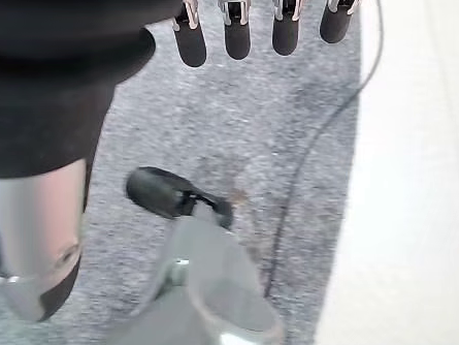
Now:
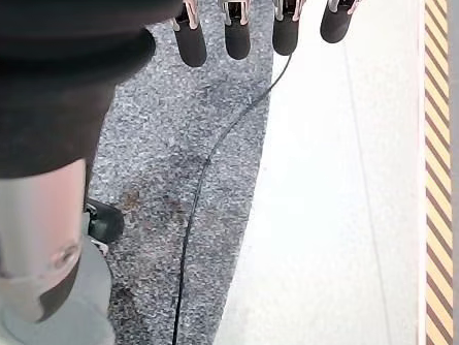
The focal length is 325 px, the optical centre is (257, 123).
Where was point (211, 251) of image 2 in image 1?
[311, 245]
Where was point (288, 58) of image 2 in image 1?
[375, 59]
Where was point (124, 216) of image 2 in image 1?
[234, 209]
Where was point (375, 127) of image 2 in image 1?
out of view
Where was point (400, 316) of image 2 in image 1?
out of view
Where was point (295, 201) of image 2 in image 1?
[390, 201]
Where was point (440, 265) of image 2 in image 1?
out of view
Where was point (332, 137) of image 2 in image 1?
[427, 136]
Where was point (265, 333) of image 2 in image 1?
[365, 326]
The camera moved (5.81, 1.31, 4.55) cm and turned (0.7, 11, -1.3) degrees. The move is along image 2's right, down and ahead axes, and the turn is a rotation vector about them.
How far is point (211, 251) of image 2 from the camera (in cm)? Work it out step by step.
In image 1: (311, 245)
Lens distortion: small
Corrected for the turn = (311, 245) rotated by (-0.7, -11, 1.3) degrees = (245, 248)
Shift in x = 245 - 211 = 34 px
Pixels from centre = 245 - 257 = -12 px
Depth = (focal length * move right - pixels from centre * move ahead) / shift = (325 * 5.81 - (-12) * 4.55) / 34 = (1888.25 - (-54.6)) / 34 = 1942.85 / 34 = 57.1 cm
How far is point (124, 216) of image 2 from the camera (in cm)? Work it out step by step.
In image 1: (234, 209)
Lens distortion: small
Corrected for the turn = (234, 209) rotated by (-0.7, -11, 1.3) degrees = (167, 215)
Shift in x = 167 - 124 = 43 px
Pixels from centre = 167 - 257 = -90 px
Depth = (focal length * move right - pixels from centre * move ahead) / shift = (325 * 5.81 - (-90) * 4.55) / 43 = (1888.25 - (-409.5)) / 43 = 2297.75 / 43 = 53.4 cm
